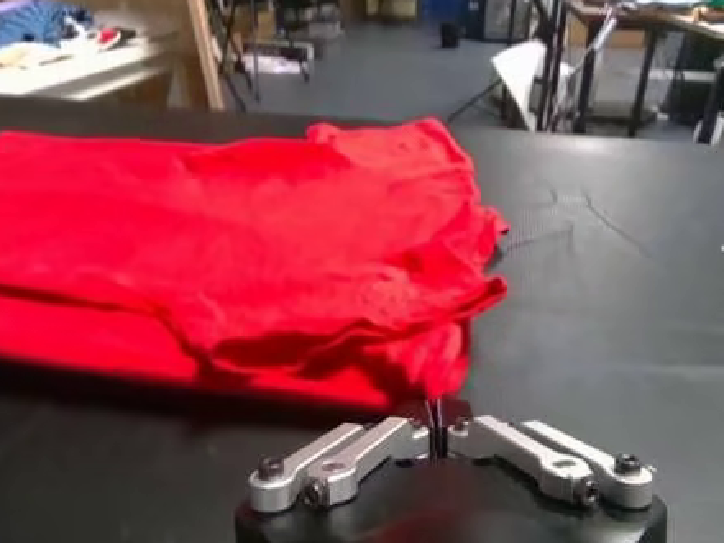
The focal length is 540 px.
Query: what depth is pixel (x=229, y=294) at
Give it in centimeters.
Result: approximately 29.6 cm
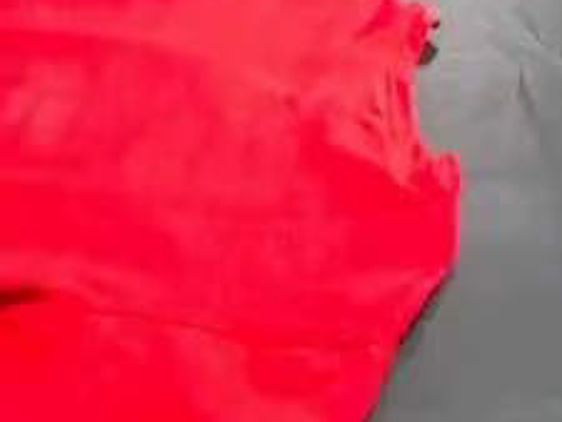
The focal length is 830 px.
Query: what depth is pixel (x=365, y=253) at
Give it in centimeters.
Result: approximately 33.3 cm
